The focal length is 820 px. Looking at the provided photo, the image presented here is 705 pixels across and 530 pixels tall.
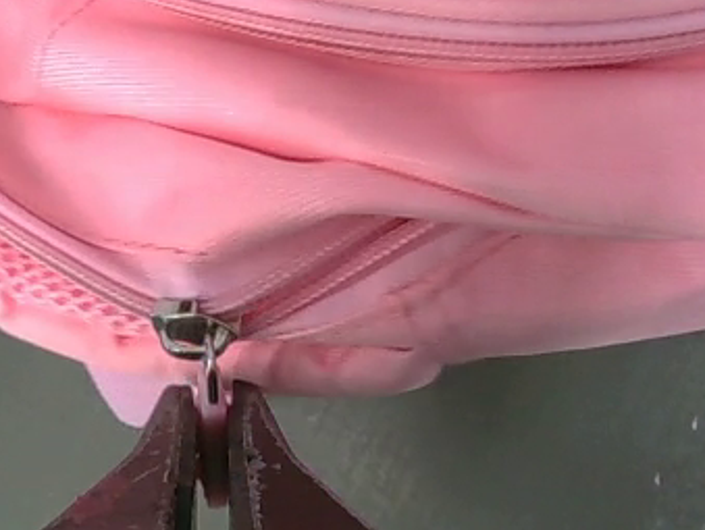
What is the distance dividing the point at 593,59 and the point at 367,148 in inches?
1.26

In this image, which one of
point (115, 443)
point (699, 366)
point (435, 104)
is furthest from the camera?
point (115, 443)

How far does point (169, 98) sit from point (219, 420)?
0.049 metres

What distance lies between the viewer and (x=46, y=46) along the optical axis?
0.405 feet

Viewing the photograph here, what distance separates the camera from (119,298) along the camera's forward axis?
124 millimetres

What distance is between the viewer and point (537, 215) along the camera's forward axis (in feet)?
0.385

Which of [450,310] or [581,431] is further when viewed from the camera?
[581,431]

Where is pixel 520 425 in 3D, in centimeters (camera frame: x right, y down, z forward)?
(3.7, 3.6, 18.8)

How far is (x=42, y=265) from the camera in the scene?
0.127 m

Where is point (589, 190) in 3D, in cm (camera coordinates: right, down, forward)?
(3.2, -1.0, 11.7)

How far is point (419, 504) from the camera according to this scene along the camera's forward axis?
195mm

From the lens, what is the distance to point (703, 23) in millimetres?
113

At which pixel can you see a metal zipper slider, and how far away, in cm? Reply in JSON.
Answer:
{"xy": [190, 331], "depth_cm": 12.1}

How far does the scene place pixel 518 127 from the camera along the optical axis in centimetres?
11.5

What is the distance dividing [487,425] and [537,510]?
0.071 ft

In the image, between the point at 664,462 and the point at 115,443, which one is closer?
the point at 664,462

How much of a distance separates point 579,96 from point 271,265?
48mm

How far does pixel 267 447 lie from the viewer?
0.110m
